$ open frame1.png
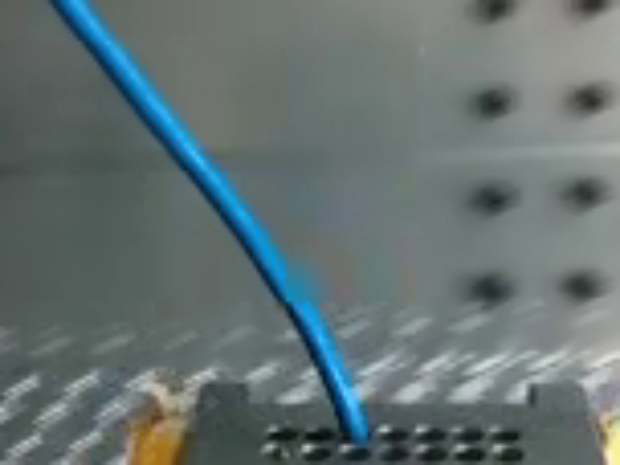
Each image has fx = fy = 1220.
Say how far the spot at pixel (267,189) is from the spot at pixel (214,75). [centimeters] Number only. 4.0
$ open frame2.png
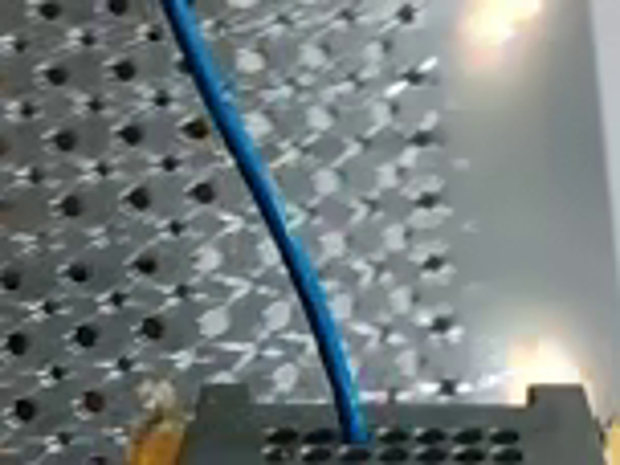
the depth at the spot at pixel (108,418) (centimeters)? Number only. 36.9
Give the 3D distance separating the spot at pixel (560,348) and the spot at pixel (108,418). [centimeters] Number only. 14.3
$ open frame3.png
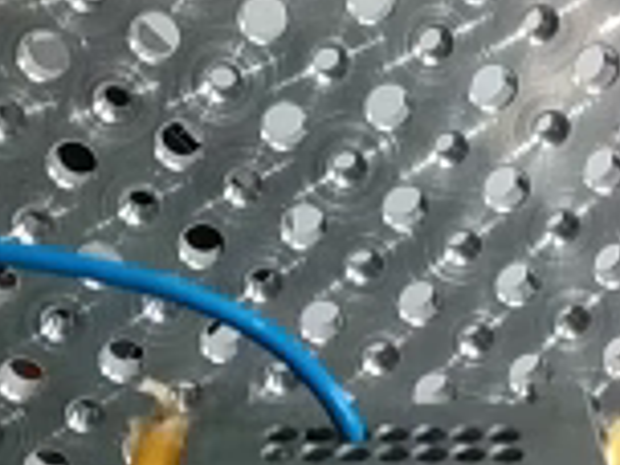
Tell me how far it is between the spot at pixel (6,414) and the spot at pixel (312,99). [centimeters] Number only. 8.9
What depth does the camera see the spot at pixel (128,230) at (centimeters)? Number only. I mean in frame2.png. 37.5
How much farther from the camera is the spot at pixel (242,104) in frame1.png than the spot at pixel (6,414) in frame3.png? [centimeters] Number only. 14.4
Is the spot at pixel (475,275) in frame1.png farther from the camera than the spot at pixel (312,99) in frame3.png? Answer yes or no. Yes.
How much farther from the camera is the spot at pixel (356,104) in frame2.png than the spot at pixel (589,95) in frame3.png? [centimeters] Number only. 14.5
